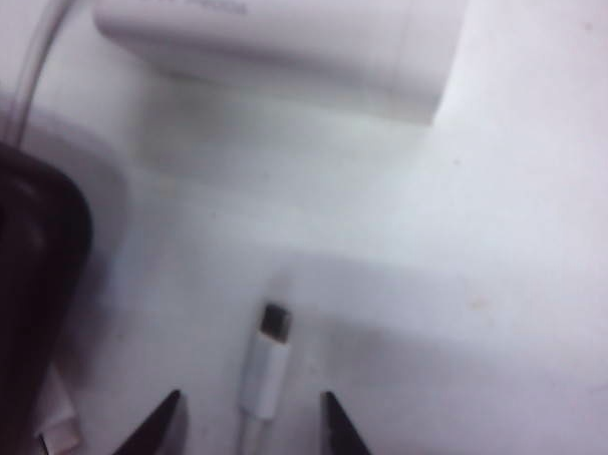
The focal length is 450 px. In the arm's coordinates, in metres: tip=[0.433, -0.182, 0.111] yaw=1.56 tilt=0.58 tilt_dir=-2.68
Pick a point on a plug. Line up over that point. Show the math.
Plug: pixel (289, 34)
Spot straight below the gripper: (276, 373)
Error right in the image ~ 0.011 m
Error up in the image ~ 0.069 m
Image right, in the arm's axes = (cos(yaw), sin(yaw)) = (cos(1.56), sin(1.56)) = (0.011, 1.000)
Image up, in the arm's axes = (-sin(yaw), cos(yaw)) = (-1.000, 0.011)
Move = error right * image right + error up * image up = 0.011 * (0.011, 1.000) + 0.069 * (-1.000, 0.011) = (-0.069, 0.012) m
Target = tip + move = (0.433, -0.182) + (-0.069, 0.012) = (0.364, -0.170) m
Distance to move = sqrt((-0.069)**2 + 0.012**2) = 0.070 m
Lined up already (within 0.02 m)? 0.070 >= 0.02, so no
